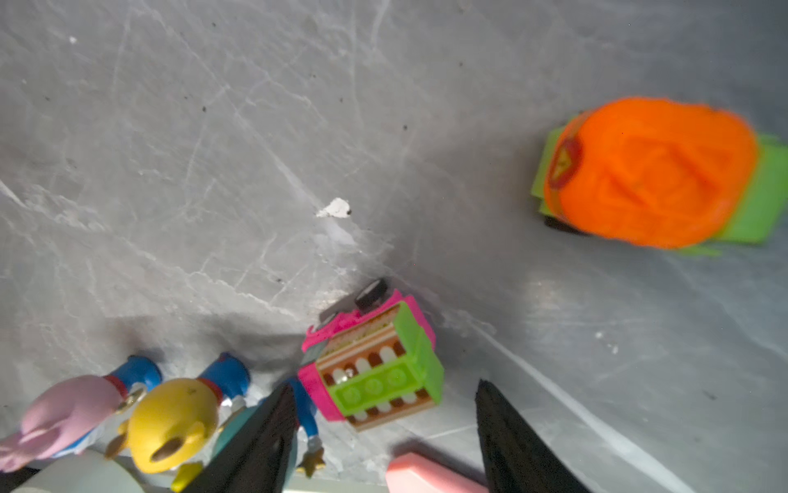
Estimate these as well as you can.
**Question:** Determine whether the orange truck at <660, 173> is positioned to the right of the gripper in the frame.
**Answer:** yes

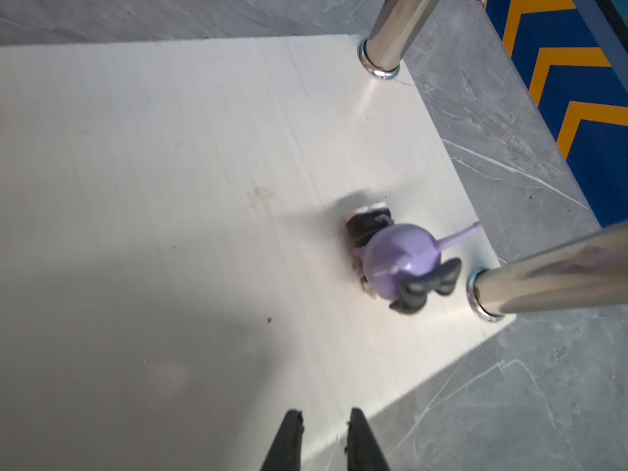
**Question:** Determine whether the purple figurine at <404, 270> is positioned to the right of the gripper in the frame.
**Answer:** yes

